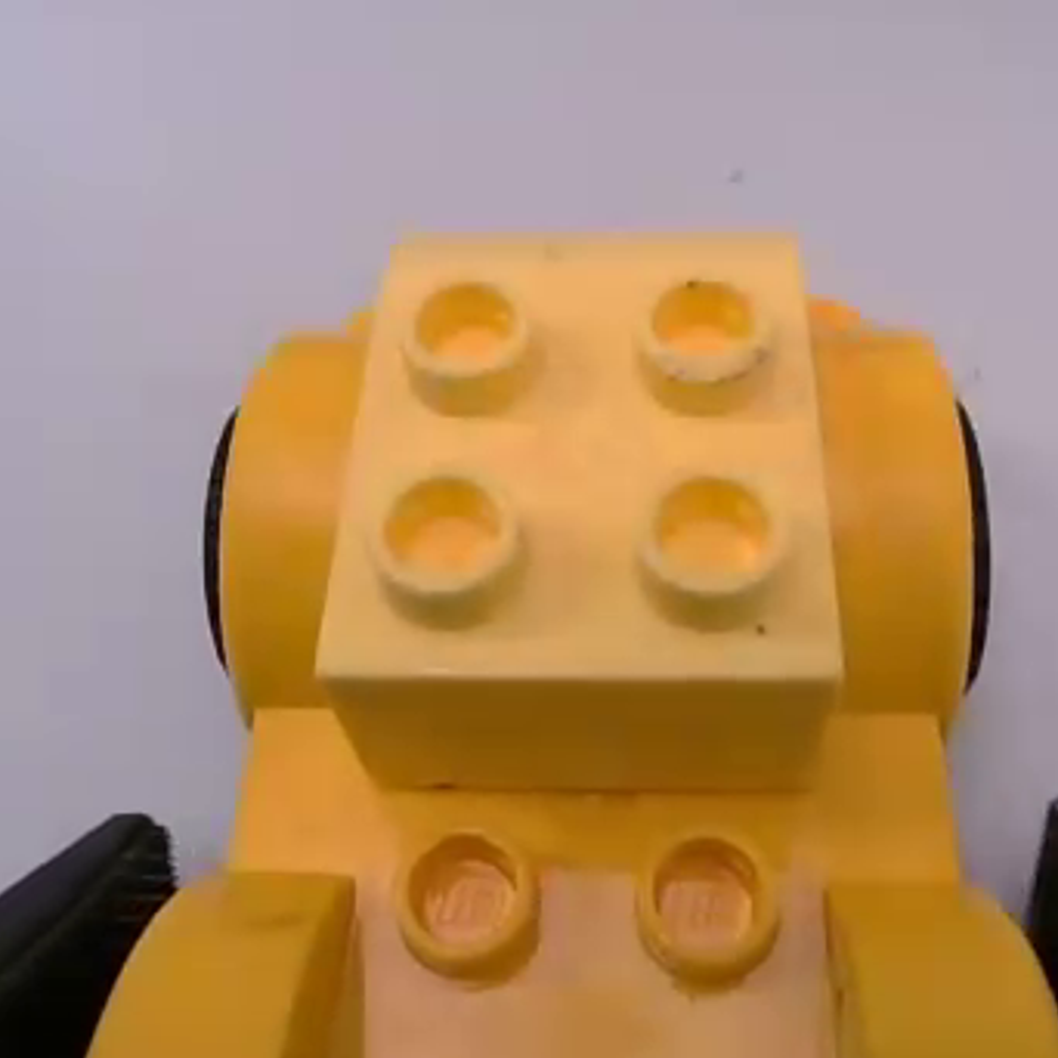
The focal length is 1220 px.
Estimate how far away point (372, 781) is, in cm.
8.6
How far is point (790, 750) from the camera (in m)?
0.079
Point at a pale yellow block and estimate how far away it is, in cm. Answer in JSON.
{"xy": [570, 679], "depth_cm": 7.2}
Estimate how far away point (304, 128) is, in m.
0.162
